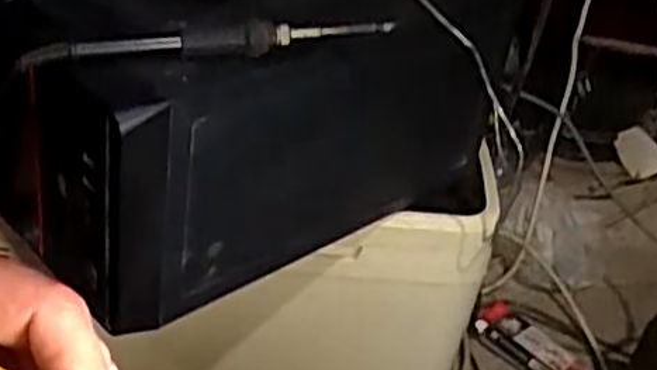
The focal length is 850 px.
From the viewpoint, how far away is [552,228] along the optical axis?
4.172ft

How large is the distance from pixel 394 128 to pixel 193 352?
327 mm

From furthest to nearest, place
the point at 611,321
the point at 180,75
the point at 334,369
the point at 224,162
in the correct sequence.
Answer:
the point at 611,321 > the point at 334,369 > the point at 224,162 > the point at 180,75

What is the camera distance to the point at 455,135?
2.263 ft

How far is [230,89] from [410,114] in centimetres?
17.9

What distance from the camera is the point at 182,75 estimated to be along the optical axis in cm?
46.4

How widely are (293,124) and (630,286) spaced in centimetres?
77.2

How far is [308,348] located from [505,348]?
1.147 ft

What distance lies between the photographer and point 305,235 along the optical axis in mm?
621

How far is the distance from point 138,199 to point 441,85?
26.0 centimetres

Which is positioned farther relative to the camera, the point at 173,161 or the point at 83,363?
the point at 173,161

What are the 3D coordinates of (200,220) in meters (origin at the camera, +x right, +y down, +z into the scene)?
(-0.080, 0.022, 0.521)

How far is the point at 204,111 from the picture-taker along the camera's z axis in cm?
47.6

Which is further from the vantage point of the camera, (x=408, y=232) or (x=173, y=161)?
(x=408, y=232)

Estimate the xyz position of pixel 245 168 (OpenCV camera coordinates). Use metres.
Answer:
(-0.054, -0.011, 0.542)

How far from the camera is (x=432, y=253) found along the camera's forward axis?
725 millimetres

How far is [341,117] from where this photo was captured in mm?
574

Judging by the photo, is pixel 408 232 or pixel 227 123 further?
pixel 408 232

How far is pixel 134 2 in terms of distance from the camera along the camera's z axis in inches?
20.18

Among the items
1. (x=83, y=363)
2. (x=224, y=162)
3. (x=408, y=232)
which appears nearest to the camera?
(x=83, y=363)

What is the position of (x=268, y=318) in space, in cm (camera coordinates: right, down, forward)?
(-5.7, 12.2, 77.7)

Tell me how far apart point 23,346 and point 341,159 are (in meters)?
0.389

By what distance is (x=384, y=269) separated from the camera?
73.7 centimetres
